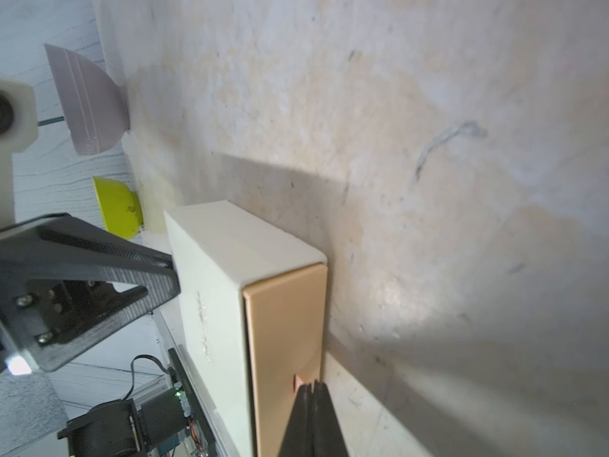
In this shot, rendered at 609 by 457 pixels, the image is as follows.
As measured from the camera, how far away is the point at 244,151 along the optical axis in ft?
0.44

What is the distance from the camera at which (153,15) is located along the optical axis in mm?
201

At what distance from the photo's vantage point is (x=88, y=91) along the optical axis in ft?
1.05

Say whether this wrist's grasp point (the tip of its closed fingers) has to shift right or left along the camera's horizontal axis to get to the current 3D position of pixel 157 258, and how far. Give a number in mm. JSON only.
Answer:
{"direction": "left", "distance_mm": 85}

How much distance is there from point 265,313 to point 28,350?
13.3 cm

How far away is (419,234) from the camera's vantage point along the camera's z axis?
6.7cm

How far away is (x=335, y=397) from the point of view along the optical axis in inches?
4.35

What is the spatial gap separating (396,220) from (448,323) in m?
0.03

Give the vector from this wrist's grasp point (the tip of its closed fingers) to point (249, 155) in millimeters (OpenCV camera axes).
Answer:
(-31, -89, 38)

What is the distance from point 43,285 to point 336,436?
152 mm

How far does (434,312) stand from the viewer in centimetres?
6.7

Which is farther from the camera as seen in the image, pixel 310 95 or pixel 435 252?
pixel 310 95

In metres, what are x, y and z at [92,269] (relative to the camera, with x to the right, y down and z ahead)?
(-0.101, 0.019, 0.125)

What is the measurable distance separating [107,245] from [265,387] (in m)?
0.11

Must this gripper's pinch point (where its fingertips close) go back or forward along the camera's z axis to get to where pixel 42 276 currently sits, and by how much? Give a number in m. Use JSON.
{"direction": "forward", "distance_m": 0.028}

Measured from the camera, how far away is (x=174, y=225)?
12.8 centimetres

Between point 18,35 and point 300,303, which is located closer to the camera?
point 300,303

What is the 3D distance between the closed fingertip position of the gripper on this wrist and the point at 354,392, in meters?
0.02

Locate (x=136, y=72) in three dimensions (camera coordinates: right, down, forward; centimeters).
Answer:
(-17.4, -15.0, 28.4)

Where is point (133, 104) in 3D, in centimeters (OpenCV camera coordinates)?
(-20.8, -14.0, 33.0)

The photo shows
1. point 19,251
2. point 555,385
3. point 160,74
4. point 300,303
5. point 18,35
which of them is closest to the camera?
point 555,385

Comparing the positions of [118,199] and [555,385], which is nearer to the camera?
[555,385]

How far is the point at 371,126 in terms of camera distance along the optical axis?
0.07 meters

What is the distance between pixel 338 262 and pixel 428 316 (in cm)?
3.5

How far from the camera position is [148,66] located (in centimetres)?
24.5

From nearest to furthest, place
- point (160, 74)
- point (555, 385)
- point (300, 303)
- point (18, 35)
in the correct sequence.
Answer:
point (555, 385) < point (300, 303) < point (160, 74) < point (18, 35)

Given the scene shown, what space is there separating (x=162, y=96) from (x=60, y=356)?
19.0 centimetres
